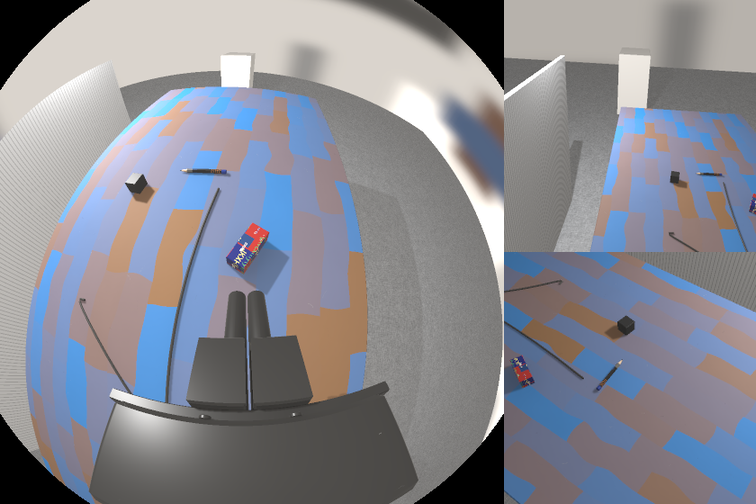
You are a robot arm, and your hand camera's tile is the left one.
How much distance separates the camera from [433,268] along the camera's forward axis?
1024 mm

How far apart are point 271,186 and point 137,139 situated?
0.39 meters

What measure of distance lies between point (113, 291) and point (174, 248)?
0.12 meters

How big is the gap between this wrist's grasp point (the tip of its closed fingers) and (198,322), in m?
0.11

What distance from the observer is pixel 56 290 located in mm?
199

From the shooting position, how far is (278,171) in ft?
1.07

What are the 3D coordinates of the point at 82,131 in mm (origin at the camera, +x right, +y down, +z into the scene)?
(-681, -482, 408)

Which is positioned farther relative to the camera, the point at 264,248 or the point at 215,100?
the point at 215,100

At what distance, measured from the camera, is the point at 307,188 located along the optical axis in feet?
1.03

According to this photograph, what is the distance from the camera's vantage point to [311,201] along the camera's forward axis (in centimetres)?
30.0

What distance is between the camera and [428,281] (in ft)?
3.20

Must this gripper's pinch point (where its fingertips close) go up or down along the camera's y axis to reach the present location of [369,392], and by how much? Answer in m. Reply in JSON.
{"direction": "down", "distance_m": 0.027}

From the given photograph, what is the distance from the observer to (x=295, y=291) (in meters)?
0.24

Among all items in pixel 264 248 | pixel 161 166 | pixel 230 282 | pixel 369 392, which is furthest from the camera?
pixel 161 166

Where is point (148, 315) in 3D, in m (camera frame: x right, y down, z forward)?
(-0.137, 0.083, 0.209)

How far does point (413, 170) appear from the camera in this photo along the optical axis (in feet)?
5.20

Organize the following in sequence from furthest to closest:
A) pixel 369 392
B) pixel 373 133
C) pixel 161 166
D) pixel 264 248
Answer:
pixel 373 133, pixel 161 166, pixel 264 248, pixel 369 392

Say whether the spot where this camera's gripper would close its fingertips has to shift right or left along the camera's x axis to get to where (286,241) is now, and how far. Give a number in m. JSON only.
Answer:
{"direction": "right", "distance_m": 0.054}

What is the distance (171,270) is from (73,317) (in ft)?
0.66

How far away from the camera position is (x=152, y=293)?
0.22 meters

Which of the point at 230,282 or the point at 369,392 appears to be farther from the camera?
the point at 230,282

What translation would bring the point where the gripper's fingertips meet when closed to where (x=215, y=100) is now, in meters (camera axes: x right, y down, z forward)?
(-0.118, -0.544, 0.332)

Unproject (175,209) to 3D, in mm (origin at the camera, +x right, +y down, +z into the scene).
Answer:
(-122, -69, 277)

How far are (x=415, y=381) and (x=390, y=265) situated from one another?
2.830 ft

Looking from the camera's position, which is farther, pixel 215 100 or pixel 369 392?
pixel 215 100

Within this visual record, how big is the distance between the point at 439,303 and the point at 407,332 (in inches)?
19.86

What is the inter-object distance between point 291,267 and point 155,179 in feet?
0.96
